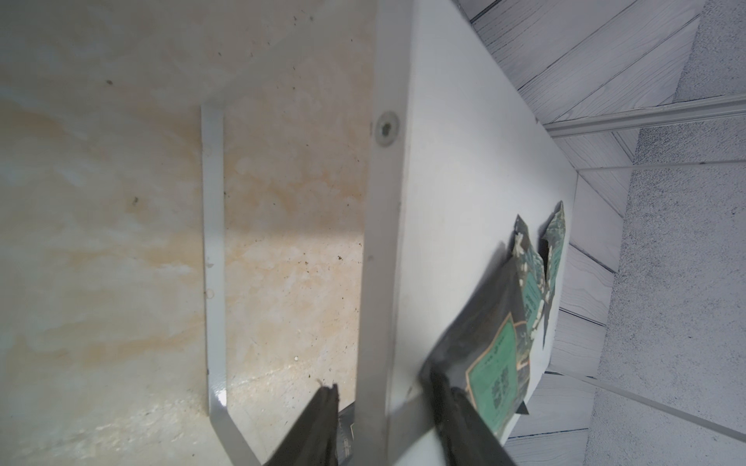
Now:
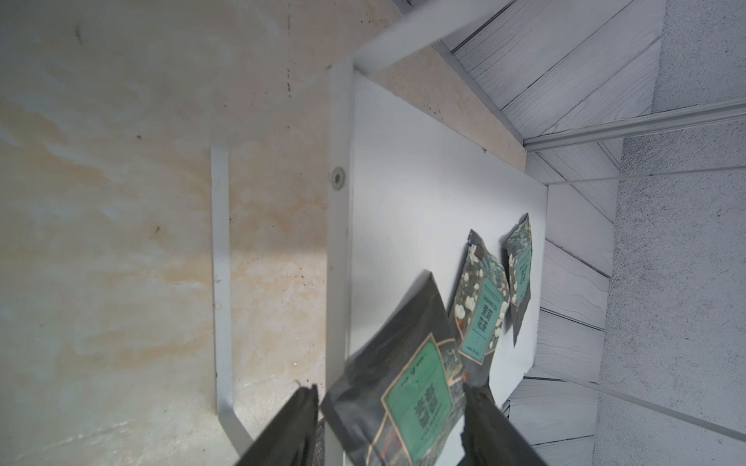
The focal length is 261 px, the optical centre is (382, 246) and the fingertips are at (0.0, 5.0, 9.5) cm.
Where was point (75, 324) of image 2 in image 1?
[31, 313]
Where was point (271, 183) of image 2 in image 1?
[272, 153]
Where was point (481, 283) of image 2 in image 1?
[525, 279]
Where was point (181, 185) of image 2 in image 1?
[165, 149]
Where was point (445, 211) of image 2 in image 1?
[495, 190]
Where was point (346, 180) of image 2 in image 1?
[400, 132]
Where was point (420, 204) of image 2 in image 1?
[475, 178]
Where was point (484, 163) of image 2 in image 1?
[534, 137]
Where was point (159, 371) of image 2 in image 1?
[140, 369]
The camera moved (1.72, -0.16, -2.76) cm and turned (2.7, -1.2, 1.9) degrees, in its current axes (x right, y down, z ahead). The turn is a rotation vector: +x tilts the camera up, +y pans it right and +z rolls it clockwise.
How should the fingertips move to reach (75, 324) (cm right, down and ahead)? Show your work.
Match in image 1: (31, 313)
Lens distortion: small
Without the rotation = (31, 313) rotated by (-2.7, 1.2, -1.9) degrees = (44, 336)
Parallax in x = 44 - 75 = -31 px
Pixels from centre = 44 - 382 = -338 px
Depth = (focal length * move right - pixels from centre * move ahead) / parallax = (261 * 1.72 - (-338) * (-2.76)) / (-31) = (448.92 - 932.88) / (-31) = -483.96 / (-31) = 15.6 cm
Right of the camera: about -18.4 cm
Down from the camera: about 4.3 cm
From the fingertips = (right, down, depth) - fingertips = (-18.4, 4.3, 15.6) - (0.0, 5.0, 9.5) = (-18.4, -0.7, 6.1) cm
Would the fingertips close on that exact spot? no
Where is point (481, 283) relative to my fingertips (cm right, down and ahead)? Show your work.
Match in image 1: (525, 279)
Lens distortion: small
Without the rotation = (525, 279) rotated by (-2.7, 1.2, -1.9) degrees = (534, 287)
Parallax in x = 534 - 481 = 53 px
Pixels from centre = 534 - 382 = 152 px
Depth = (focal length * move right - pixels from centre * move ahead) / parallax = (261 * 1.72 - 152 * (-2.76)) / 53 = (448.92 - (-419.52)) / 53 = 868.44 / 53 = 16.4 cm
Right of the camera = (x - centre x) * depth / focal length = (481 - 382) * 16.4 / 261 = 6.2 cm
Down from the camera = (y - centre y) * depth / focal length = (283 - 246) * 16.4 / 261 = 2.3 cm
From the fingertips = (right, down, depth) - fingertips = (6.2, 2.3, 16.4) - (0.0, 5.0, 9.5) = (6.2, -2.7, 6.9) cm
Would the fingertips close on that exact spot? no
